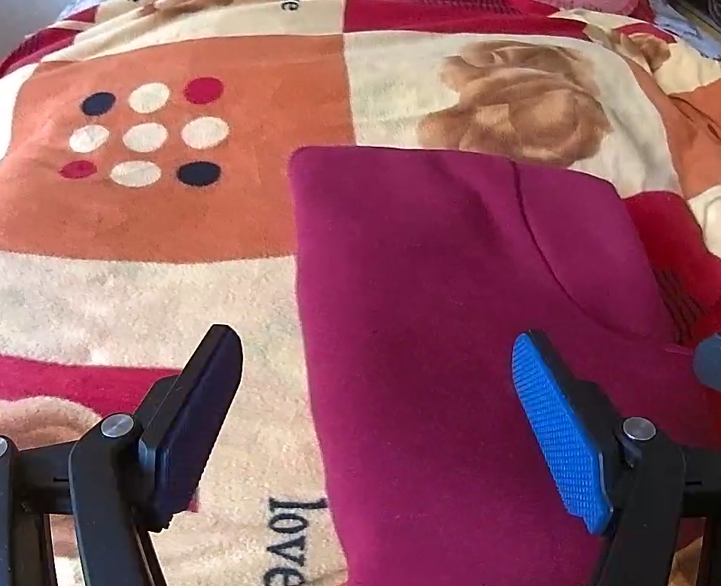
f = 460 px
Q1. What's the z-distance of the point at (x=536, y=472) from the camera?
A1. Roughly 0.154 m.

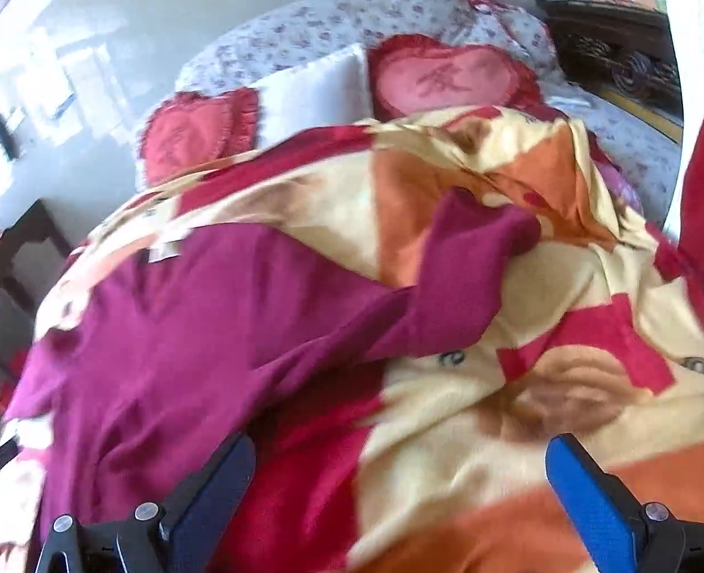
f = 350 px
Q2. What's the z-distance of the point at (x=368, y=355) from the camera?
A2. Roughly 0.211 m.

